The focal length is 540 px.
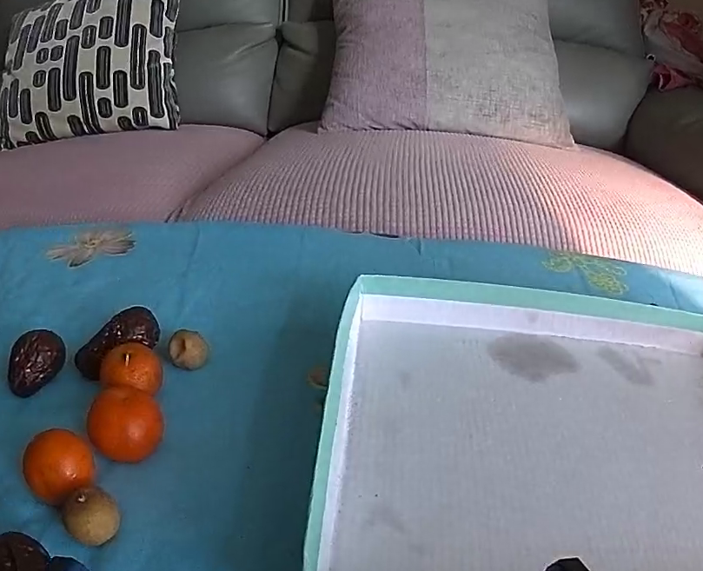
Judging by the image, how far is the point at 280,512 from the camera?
0.693 ft

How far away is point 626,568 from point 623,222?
45.1cm

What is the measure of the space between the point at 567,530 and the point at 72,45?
1061 mm

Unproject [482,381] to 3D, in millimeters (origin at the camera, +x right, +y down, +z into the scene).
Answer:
(75, 52, 294)

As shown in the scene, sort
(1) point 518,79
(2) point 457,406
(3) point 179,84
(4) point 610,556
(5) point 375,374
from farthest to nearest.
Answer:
(3) point 179,84, (1) point 518,79, (5) point 375,374, (2) point 457,406, (4) point 610,556

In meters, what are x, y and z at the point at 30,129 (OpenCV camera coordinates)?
(-0.585, -0.329, 0.852)

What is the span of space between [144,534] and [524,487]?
0.173 m

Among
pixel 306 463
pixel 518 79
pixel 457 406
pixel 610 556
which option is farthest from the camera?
pixel 518 79

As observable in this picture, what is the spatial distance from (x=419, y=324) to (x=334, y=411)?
0.128m

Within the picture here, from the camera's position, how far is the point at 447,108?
2.624ft

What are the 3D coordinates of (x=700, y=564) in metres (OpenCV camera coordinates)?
(0.166, 0.115, 0.182)

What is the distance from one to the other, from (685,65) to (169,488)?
1.321m

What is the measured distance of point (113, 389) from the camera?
0.788 ft

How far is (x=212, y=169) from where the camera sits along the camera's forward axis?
79.4 cm

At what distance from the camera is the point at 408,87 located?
2.640 feet

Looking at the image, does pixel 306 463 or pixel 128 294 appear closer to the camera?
pixel 306 463

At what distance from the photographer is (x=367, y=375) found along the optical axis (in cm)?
29.5

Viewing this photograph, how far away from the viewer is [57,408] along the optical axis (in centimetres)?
26.5

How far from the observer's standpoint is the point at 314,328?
34.2cm

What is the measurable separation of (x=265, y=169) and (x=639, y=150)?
713 millimetres

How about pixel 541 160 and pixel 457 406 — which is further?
pixel 541 160

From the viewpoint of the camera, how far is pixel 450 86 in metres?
0.798

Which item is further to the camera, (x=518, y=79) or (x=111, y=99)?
(x=111, y=99)
